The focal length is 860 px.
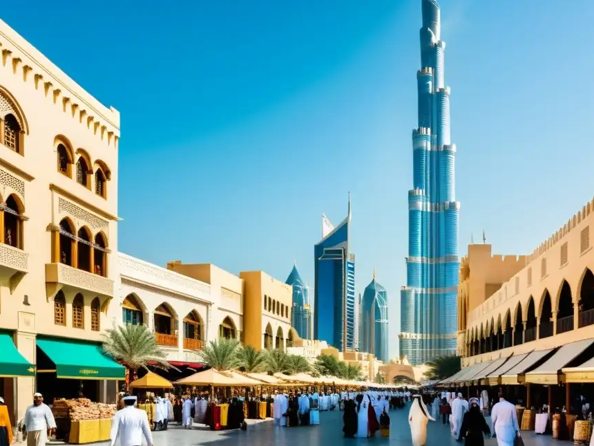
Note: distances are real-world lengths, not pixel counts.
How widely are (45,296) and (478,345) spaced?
3934 cm

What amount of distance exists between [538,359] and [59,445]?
16783 millimetres

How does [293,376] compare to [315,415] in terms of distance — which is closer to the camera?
[315,415]

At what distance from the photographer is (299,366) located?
58.8m

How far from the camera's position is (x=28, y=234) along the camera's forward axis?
2724 cm

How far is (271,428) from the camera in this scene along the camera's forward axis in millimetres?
30059

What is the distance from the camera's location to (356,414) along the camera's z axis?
2546 cm

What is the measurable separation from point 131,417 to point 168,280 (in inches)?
1306

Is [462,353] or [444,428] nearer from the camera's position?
[444,428]

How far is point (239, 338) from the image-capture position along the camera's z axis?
58915mm

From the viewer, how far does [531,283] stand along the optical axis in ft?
121

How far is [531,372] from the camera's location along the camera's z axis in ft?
89.0

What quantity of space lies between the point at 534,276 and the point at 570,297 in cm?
375

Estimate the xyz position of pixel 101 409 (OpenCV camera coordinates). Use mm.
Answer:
(-5141, 4897, 22904)

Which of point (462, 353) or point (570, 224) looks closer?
point (570, 224)

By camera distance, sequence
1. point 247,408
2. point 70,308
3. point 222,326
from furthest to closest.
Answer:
point 222,326 → point 247,408 → point 70,308

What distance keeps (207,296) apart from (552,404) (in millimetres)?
26115

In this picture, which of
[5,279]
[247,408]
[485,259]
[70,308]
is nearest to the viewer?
[5,279]

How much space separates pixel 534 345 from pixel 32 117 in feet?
71.9

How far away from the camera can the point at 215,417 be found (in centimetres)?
2940

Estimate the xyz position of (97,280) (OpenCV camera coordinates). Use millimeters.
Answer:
(-7418, 2127, 32207)

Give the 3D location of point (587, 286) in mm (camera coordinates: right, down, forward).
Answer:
(10273, 2249, 30353)

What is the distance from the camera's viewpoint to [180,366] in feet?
147
